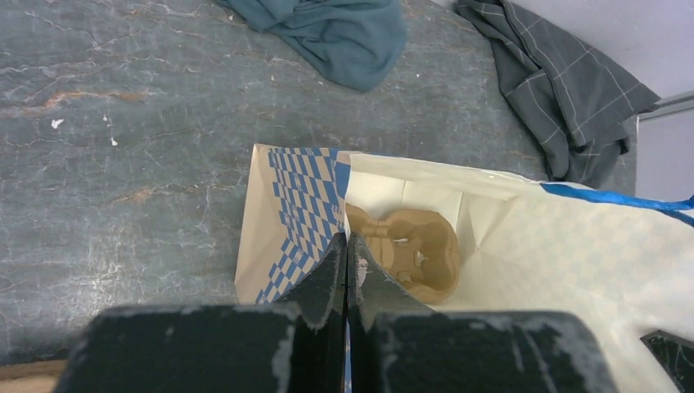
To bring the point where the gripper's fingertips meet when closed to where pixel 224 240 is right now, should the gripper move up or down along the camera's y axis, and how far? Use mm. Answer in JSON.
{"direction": "down", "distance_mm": 27}

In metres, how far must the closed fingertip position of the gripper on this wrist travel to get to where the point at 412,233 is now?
0.27

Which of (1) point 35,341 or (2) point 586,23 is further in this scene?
(2) point 586,23

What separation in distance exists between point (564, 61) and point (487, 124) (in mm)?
156

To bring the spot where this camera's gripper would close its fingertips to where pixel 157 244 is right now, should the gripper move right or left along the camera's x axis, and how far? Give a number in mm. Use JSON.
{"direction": "left", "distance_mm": 194}

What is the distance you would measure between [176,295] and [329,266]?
31.4cm

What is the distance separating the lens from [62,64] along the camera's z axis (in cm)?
33.2

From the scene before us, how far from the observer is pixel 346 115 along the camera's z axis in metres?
0.45

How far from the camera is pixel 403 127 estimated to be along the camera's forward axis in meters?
0.48

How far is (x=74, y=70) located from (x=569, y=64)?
0.65 metres

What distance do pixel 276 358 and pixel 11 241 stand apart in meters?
0.40

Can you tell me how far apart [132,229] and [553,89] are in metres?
0.59

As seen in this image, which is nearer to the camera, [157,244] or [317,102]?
[157,244]

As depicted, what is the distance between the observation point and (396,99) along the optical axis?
48.4cm

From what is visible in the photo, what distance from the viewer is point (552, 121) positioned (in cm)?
55.3

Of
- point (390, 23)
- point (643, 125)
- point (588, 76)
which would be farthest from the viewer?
point (643, 125)

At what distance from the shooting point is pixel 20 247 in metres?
0.31

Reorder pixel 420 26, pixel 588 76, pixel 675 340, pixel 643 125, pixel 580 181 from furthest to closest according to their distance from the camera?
1. pixel 643 125
2. pixel 580 181
3. pixel 588 76
4. pixel 420 26
5. pixel 675 340

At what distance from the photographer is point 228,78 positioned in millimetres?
394

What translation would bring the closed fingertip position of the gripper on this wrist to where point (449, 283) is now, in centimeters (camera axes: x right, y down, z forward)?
(10.7, 7.4, 23.3)

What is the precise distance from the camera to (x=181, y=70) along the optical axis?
37.4cm

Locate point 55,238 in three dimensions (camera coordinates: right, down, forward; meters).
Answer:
(-0.272, 0.037, 0.320)

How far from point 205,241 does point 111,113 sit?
15.6 centimetres

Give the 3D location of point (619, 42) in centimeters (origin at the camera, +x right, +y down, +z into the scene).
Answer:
(44.7, -26.0, 58.6)

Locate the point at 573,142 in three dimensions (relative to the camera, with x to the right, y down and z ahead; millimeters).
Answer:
(348, -88, 554)

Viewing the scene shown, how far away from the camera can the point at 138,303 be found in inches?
13.46

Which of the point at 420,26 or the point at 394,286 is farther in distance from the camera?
the point at 420,26
